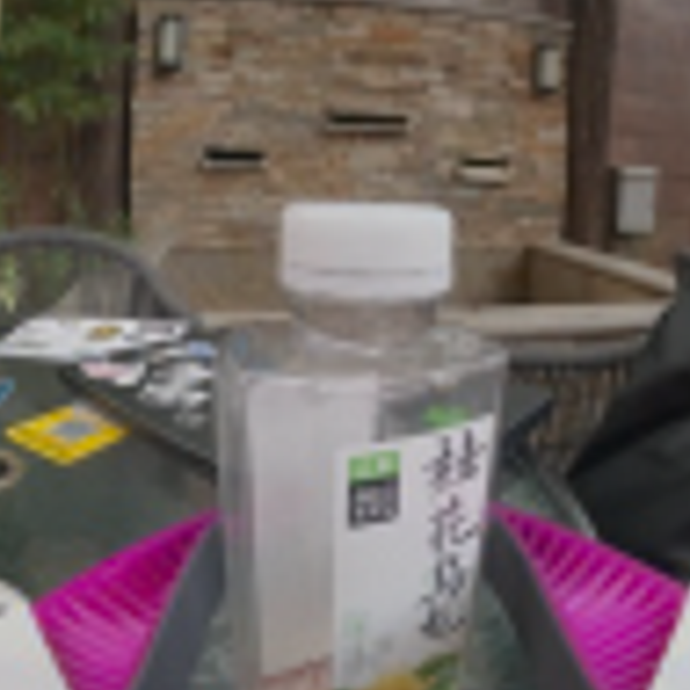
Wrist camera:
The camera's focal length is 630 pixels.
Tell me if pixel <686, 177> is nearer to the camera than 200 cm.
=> no
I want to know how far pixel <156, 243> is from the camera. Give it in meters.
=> 3.256 m
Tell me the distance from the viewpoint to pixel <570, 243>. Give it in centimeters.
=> 374.7 cm
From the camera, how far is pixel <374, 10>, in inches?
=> 123.8 in
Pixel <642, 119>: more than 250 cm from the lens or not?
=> yes
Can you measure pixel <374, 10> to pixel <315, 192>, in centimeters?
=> 107.5 cm
